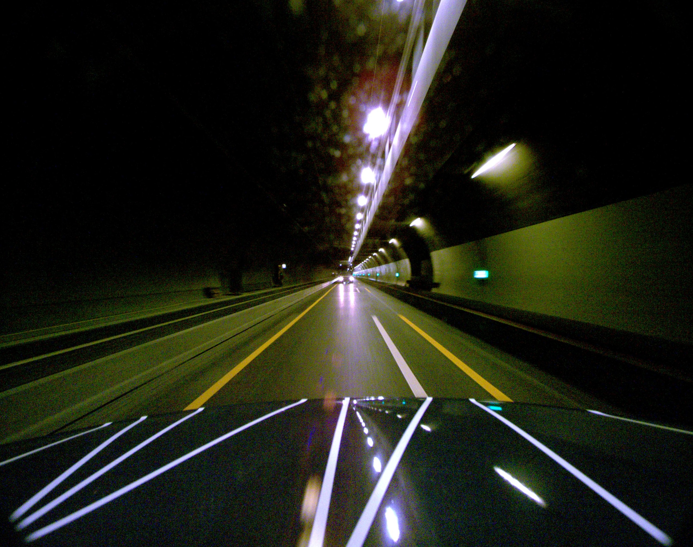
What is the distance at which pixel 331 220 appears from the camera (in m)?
28.8

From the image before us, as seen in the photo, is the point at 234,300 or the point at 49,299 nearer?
the point at 49,299

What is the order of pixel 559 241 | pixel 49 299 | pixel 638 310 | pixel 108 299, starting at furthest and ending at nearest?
pixel 108 299, pixel 49 299, pixel 559 241, pixel 638 310

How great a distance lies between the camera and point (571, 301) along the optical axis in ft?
23.0

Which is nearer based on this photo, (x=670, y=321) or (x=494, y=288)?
(x=670, y=321)

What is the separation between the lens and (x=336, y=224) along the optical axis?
31.5 m

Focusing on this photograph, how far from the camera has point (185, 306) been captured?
13967 mm

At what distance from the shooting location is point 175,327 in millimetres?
8415

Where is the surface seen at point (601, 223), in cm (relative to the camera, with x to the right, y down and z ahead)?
(625, -129, 601)

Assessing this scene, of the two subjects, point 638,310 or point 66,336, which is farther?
point 66,336

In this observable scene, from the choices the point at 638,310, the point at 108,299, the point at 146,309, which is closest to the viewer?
the point at 638,310

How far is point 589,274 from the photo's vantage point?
650cm

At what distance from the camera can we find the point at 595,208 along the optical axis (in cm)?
605

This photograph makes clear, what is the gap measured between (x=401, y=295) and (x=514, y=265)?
29.7ft

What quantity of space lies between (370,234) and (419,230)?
209 inches

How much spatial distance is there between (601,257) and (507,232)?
3.47m

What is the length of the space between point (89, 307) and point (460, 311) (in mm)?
14873

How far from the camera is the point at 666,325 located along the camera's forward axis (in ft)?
15.9

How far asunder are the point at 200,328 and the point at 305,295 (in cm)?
851

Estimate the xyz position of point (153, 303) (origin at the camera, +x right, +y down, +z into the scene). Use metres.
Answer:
(-10.07, 1.41, 12.64)

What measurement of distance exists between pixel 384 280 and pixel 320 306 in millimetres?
32066

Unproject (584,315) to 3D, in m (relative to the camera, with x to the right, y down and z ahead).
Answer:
(6.35, 1.05, 6.51)

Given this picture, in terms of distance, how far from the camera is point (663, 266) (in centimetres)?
499
